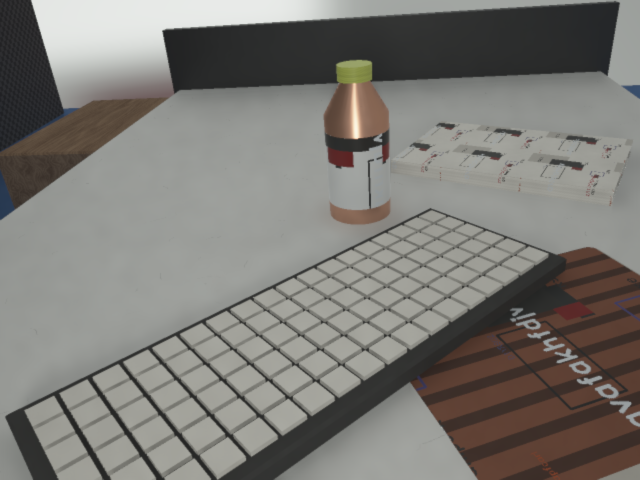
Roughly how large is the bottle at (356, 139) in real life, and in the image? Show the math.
Real size ≈ 14.3 cm
Edges: (353, 60), (361, 224)
Size in pixels = sqrt((361 - 353)^2 + (224 - 60)^2) = 164 px
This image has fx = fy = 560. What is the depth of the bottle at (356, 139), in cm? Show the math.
Distance = focal length * real size / size in pixels = 560 * 14.3 / 164 = 48.8 cm
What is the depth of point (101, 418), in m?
0.301
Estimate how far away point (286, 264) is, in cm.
46.2
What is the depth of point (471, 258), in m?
0.419
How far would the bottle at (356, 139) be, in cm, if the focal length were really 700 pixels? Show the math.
Distance = focal length * real size / size in pixels = 700 * 14.3 / 164 = 61.0 cm
